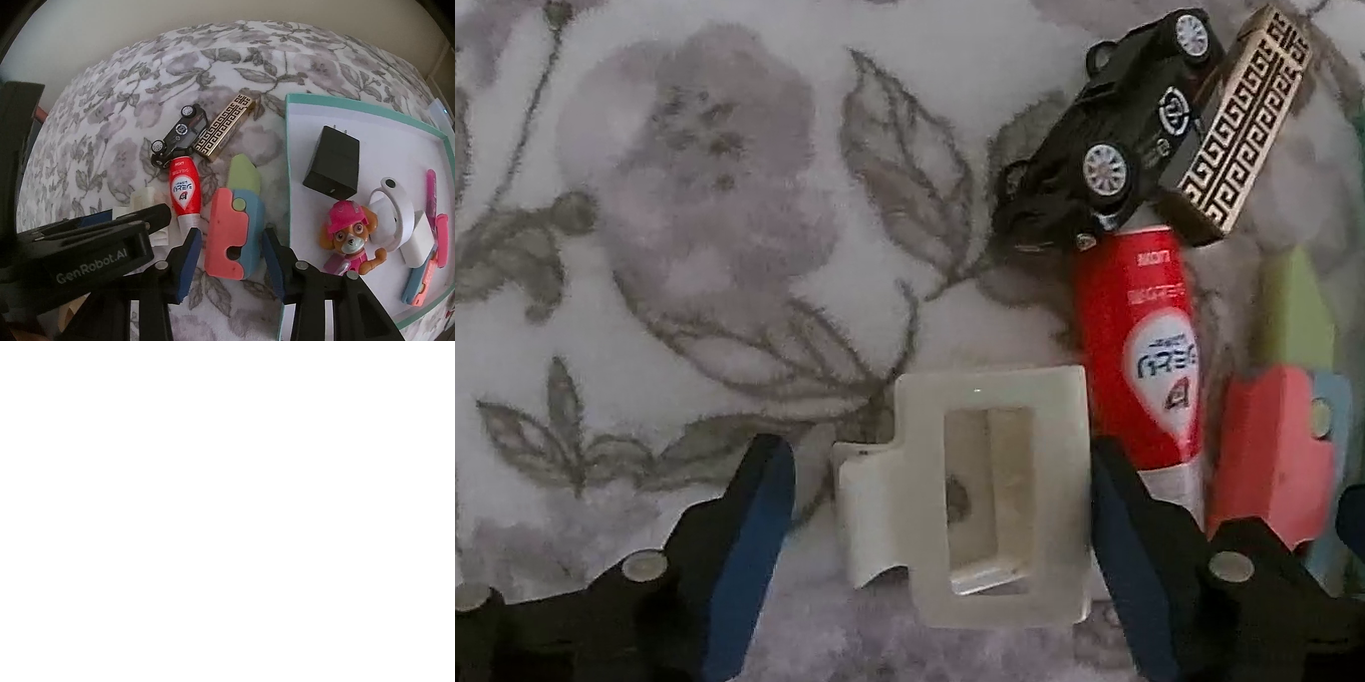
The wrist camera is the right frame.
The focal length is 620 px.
[request] Can you estimate how wide the white hair clip at (984, 495) actually is? (in cm) A rough figure will do.
[reply] 5 cm
[request] Camera-to-floral blanket at (533, 104) range? (in cm) A rough figure will do.
[reply] 12 cm
